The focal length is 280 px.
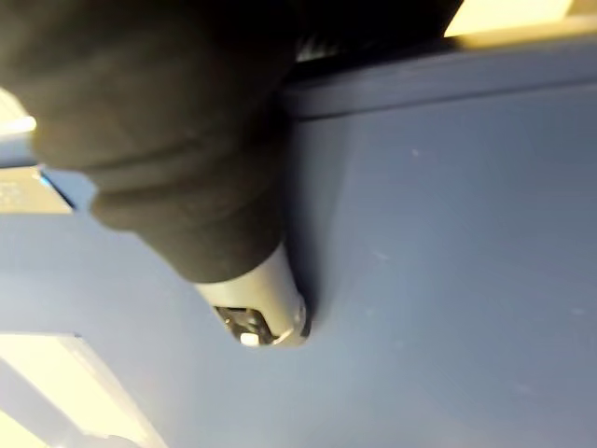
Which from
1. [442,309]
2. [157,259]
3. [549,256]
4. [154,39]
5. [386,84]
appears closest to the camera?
[154,39]

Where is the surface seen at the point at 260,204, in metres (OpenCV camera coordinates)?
(-0.007, -0.008, 0.072)

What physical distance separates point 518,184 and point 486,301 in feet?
0.327

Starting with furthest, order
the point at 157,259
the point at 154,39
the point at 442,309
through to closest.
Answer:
the point at 442,309
the point at 157,259
the point at 154,39

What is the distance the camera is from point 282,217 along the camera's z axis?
94mm

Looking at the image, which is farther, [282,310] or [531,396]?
[531,396]

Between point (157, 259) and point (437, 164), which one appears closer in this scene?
point (437, 164)

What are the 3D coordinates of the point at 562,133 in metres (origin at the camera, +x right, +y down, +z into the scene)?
(0.062, -0.023, 0.063)

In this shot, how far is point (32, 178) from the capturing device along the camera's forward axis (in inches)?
5.91

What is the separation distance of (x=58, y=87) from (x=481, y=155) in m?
0.090

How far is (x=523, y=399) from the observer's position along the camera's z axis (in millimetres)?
177

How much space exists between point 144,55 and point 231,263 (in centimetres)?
4.9

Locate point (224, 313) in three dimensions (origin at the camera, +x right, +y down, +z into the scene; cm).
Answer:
(-2.1, 2.5, 9.1)

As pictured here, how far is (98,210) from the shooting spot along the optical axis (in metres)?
0.067

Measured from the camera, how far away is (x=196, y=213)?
64 mm

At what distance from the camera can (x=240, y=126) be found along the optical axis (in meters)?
0.059

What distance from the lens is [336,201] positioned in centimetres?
9.6

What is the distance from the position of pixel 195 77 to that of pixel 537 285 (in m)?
0.121

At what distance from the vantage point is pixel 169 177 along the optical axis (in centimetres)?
6.0

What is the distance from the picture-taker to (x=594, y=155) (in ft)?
0.209

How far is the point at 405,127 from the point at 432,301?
11.5 centimetres

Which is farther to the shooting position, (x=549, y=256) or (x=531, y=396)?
(x=531, y=396)

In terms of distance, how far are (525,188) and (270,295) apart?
0.246 ft
